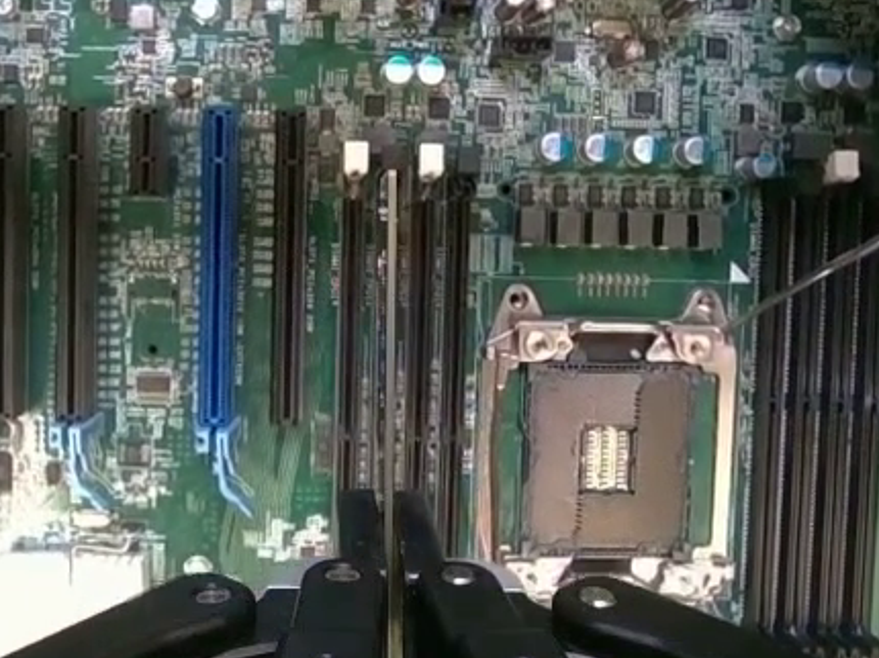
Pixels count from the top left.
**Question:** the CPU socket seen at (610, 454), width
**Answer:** 7.7 cm

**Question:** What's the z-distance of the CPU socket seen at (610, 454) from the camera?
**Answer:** 23.8 cm

